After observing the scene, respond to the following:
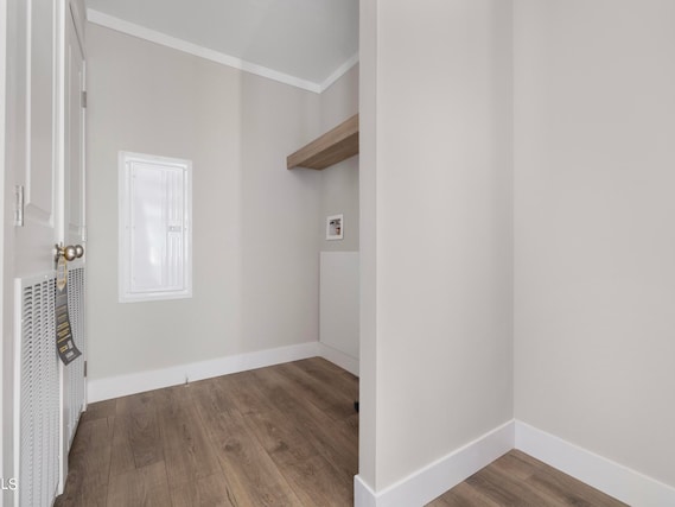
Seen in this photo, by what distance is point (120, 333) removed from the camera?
2141mm

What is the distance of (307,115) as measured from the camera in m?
2.98

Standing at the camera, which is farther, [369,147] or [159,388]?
[159,388]

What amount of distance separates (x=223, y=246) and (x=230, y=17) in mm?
1600

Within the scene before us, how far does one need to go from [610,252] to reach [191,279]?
2.47 m

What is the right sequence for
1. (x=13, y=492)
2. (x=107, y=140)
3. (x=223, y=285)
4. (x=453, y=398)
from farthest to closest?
(x=223, y=285)
(x=107, y=140)
(x=453, y=398)
(x=13, y=492)

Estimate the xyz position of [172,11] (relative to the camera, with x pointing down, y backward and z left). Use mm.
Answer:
(-1592, -2074, 1087)

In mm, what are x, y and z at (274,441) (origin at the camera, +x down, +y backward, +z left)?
(982, -1660, 332)

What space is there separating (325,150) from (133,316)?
1801mm

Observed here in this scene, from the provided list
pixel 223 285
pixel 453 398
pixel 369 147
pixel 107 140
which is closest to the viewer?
pixel 369 147

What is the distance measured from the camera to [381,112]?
1.14 m

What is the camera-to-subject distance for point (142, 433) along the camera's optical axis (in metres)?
1.71

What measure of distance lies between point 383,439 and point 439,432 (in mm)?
312

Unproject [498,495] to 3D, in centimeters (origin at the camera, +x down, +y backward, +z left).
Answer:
(98, -129, -65)

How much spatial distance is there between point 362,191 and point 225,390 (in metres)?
1.83

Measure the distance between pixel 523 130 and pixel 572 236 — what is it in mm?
581

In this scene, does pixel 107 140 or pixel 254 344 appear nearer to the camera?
pixel 107 140

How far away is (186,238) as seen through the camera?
2359mm

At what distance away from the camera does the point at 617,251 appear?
1.29 m

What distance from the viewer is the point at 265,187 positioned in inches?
108

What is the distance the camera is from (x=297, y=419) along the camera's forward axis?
188cm

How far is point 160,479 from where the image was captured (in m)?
1.38

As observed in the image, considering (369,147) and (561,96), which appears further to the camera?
(561,96)
